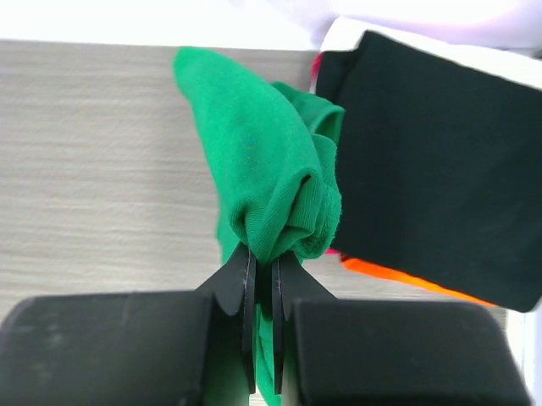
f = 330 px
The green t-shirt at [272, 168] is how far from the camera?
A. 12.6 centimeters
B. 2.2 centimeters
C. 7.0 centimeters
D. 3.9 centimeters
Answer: A
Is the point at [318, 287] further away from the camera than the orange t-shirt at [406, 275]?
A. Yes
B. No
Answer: B
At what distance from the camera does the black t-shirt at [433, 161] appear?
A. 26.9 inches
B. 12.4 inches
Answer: B
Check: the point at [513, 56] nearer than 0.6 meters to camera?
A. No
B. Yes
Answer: B
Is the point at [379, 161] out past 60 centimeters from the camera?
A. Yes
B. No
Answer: B
